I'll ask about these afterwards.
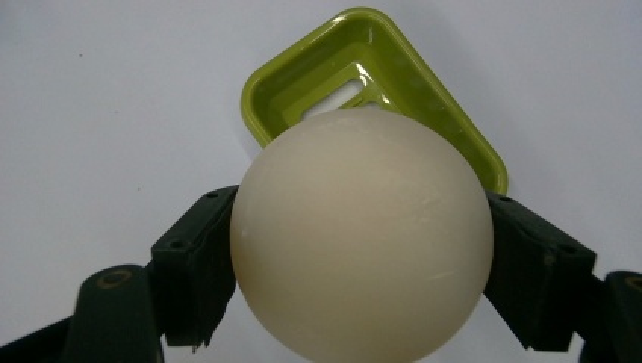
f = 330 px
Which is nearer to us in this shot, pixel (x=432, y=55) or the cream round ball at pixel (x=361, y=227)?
cream round ball at pixel (x=361, y=227)
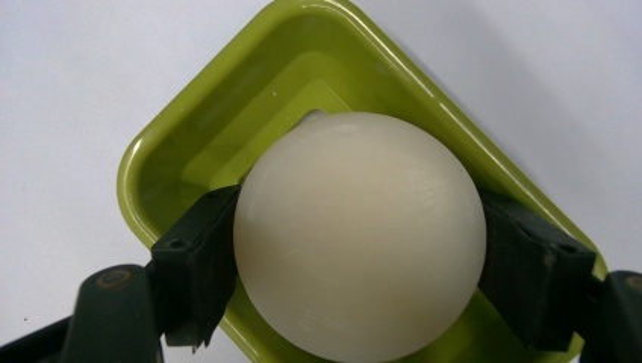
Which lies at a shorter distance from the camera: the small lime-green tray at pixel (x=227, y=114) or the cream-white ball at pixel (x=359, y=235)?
cream-white ball
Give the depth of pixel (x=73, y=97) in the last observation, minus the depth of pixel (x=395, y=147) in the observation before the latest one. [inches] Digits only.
2.4
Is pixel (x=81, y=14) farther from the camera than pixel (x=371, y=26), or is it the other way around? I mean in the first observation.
pixel (x=81, y=14)
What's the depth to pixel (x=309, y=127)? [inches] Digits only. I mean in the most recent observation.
3.1
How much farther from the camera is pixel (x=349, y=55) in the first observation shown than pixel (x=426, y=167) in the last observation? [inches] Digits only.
4.7
